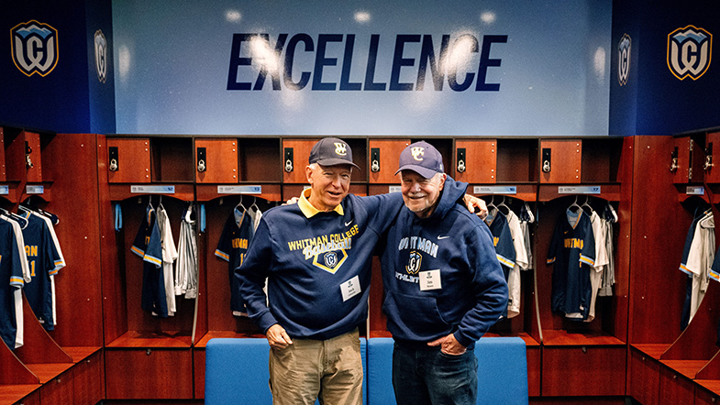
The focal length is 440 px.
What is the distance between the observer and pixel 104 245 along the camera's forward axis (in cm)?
345

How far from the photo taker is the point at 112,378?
3463 mm

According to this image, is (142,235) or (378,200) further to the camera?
(142,235)

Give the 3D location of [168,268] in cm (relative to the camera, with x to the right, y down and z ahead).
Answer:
(-155, 54, 356)

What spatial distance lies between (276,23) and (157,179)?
1.69 meters

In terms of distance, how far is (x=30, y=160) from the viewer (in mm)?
3142

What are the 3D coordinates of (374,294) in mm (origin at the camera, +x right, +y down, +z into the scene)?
(124, 777, 3731)

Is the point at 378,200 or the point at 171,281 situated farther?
the point at 171,281

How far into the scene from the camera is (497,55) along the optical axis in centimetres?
394

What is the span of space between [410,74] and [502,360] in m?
2.55

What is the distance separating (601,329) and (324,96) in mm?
3171

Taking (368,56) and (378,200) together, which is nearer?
(378,200)

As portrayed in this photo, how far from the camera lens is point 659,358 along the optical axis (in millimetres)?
3191

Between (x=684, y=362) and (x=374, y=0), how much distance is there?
146 inches

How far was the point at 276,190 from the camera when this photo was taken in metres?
3.54

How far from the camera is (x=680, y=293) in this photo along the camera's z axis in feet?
11.4

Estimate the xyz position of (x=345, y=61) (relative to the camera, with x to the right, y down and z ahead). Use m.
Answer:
(-0.13, -1.25, 3.93)

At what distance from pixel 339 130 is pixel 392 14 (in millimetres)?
1114

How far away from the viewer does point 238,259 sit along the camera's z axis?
3.61 meters

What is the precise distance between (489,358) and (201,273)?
2462 millimetres

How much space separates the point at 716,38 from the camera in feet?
11.7
